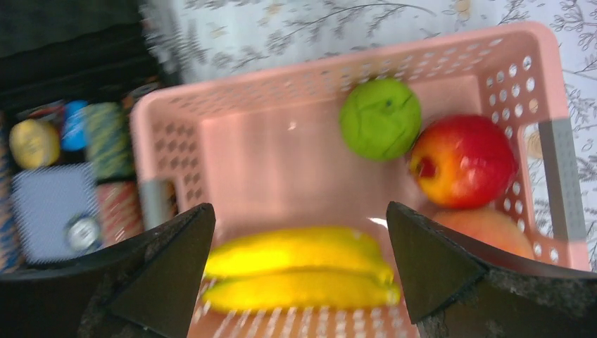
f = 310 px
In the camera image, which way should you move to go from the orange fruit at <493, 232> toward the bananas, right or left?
left
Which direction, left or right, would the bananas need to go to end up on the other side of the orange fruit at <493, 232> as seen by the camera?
right
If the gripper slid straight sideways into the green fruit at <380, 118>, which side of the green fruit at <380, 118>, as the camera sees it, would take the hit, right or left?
left
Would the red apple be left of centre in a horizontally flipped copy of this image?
yes
